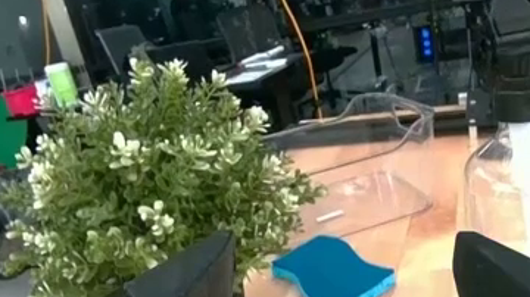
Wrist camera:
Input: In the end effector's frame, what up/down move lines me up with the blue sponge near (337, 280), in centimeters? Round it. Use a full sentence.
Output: For the arm to point straight at the blue sponge near (337, 280), its up/down shift in the tool frame is 18 centimeters down.
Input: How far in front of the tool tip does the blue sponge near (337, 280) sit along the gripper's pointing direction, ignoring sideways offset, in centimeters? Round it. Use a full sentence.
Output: In the gripper's forward direction, the gap from the tips to the blue sponge near (337, 280) measures 26 centimeters.
